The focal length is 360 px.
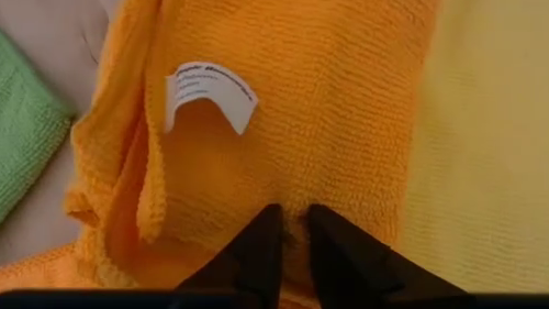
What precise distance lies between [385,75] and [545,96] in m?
0.059

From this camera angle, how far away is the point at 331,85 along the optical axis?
111 millimetres

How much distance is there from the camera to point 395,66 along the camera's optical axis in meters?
0.121

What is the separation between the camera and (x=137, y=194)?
0.343 feet

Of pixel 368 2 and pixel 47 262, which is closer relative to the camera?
pixel 368 2

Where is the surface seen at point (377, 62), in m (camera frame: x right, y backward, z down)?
(0.034, -0.118, -0.030)

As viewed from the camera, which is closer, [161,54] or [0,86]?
[161,54]

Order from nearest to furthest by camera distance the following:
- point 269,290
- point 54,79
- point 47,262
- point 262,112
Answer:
1. point 269,290
2. point 262,112
3. point 47,262
4. point 54,79

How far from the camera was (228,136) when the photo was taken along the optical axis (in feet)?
0.352

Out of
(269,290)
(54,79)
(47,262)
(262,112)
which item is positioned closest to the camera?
(269,290)

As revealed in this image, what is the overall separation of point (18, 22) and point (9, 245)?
0.108 m

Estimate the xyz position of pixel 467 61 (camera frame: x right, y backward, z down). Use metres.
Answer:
(0.071, -0.132, -0.034)

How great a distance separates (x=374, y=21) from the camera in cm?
11.7

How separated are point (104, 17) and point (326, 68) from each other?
0.117 m

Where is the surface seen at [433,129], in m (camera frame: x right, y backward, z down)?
(0.057, -0.129, -0.009)

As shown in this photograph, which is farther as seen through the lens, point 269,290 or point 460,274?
point 460,274

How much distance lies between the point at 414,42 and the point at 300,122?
5.3 centimetres

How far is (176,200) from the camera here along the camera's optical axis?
101 mm

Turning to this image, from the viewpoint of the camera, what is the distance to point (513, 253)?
11.3 centimetres

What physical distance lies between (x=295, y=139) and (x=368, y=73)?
34 mm

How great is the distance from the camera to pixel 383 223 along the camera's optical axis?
115mm

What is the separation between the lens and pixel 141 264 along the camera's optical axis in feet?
0.326

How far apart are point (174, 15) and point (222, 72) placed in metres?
0.026
